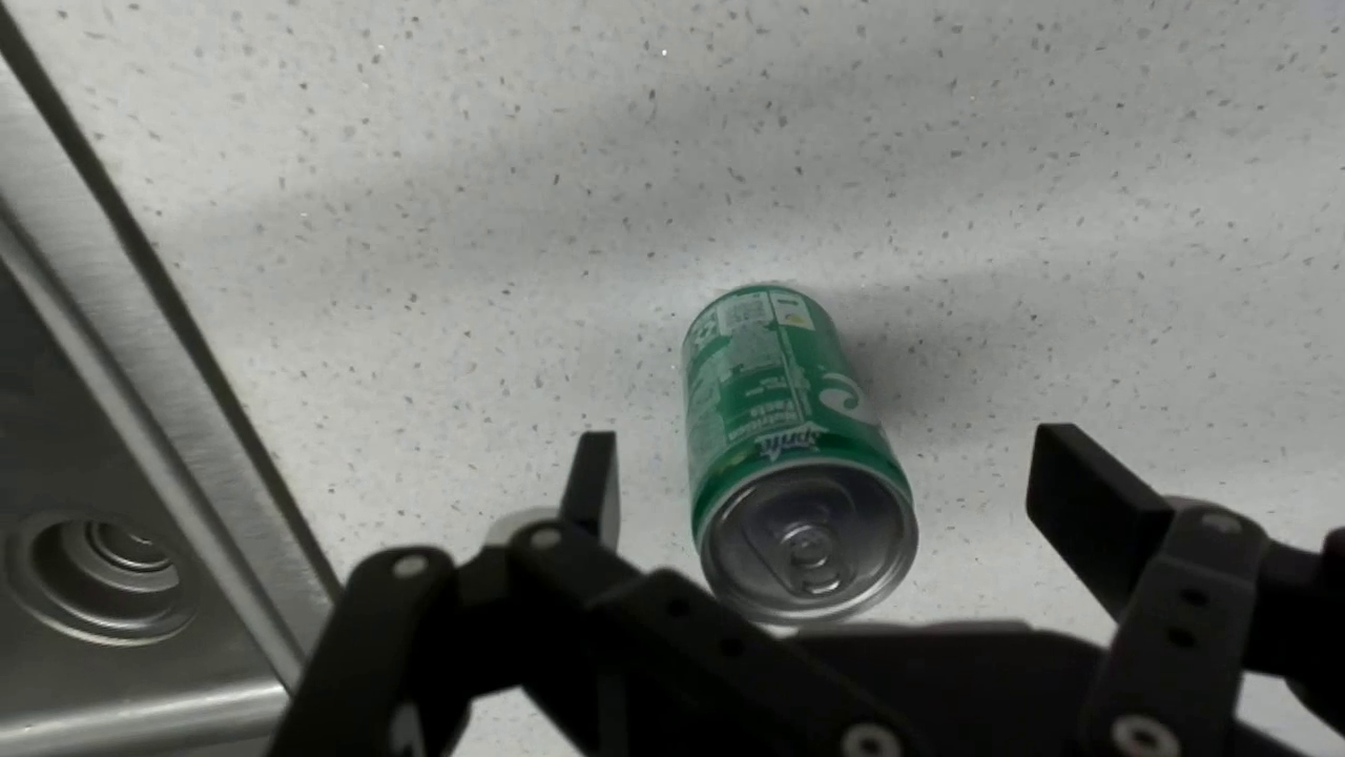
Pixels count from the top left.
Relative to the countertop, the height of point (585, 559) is 16.4 cm.
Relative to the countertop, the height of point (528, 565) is 16.3 cm.
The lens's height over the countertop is 24.3 cm.
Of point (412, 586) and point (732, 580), point (732, 580) is lower.
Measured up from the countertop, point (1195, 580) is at 18.1 cm.
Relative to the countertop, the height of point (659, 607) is 17.9 cm.
